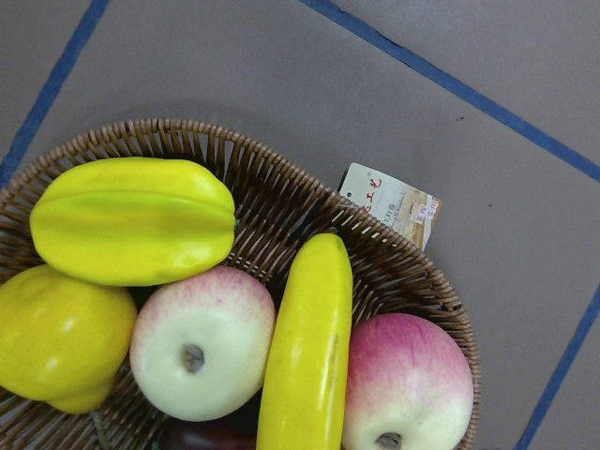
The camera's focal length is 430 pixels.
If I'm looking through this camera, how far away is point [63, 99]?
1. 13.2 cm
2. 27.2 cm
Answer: 2
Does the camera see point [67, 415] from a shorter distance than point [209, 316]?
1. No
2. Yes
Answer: 1
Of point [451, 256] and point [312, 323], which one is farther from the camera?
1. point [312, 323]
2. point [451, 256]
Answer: 2
